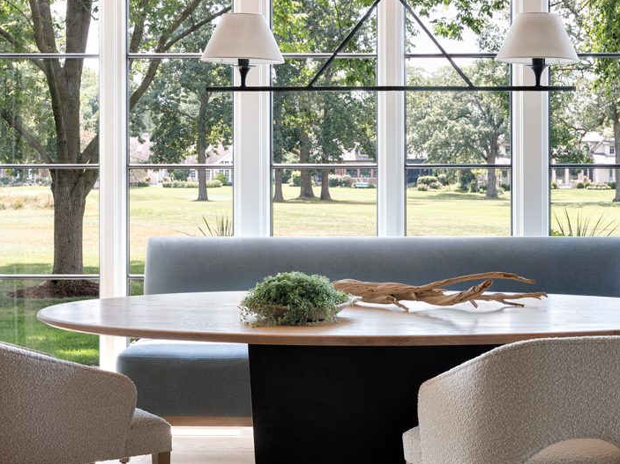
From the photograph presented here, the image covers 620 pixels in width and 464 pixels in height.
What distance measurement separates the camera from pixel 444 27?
4312 mm

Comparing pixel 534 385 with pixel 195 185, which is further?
pixel 195 185

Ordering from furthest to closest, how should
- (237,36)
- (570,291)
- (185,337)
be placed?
(570,291) → (237,36) → (185,337)

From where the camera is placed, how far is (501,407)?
2140 millimetres

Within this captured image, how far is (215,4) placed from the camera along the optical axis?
4400 mm

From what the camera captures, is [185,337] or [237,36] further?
[237,36]

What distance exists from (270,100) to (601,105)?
4.98 feet

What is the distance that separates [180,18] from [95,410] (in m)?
2.36

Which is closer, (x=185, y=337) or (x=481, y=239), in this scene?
(x=185, y=337)

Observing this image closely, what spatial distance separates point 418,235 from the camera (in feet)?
14.4

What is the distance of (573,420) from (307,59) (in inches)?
101

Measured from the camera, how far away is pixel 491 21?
14.1 feet

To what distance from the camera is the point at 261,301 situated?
105 inches

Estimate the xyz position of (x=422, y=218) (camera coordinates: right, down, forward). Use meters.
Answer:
(0.52, -0.06, 4.38)

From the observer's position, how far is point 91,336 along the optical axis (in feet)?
15.1

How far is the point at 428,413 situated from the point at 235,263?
1904 millimetres

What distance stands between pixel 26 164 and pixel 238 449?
1.66 meters

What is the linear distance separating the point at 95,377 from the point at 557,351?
3.90ft

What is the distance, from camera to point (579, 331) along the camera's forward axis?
2444 mm

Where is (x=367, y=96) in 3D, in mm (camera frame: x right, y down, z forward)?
(266, -629, 4401)

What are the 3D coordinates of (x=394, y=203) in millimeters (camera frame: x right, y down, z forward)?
(390, -130, 4380)

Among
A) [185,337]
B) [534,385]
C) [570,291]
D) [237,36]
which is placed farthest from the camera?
[570,291]

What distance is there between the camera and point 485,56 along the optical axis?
4.27 meters
